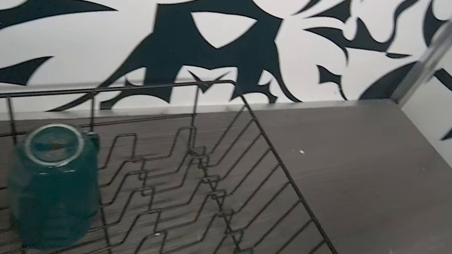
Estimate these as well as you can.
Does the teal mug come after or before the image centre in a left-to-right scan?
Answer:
before
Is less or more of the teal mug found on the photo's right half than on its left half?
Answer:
less
